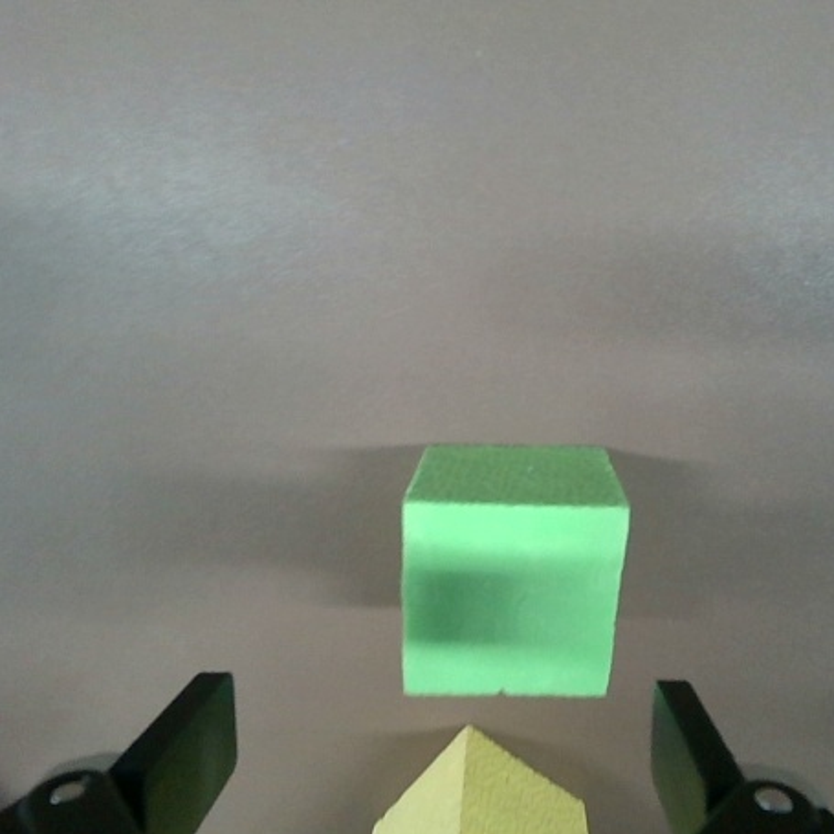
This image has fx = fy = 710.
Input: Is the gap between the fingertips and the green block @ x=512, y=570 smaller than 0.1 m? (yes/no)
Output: Yes
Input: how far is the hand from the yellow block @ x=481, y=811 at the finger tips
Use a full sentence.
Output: The distance separating the yellow block @ x=481, y=811 from the fingertips is 102 mm.
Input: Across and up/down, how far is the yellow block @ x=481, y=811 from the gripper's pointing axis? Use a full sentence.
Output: The in-plane displacement from the gripper axis to the yellow block @ x=481, y=811 amounts to 7 mm right and 70 mm down.
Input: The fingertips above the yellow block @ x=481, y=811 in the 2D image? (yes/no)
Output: Yes.
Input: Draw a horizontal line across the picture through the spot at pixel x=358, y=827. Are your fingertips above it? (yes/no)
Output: Yes.
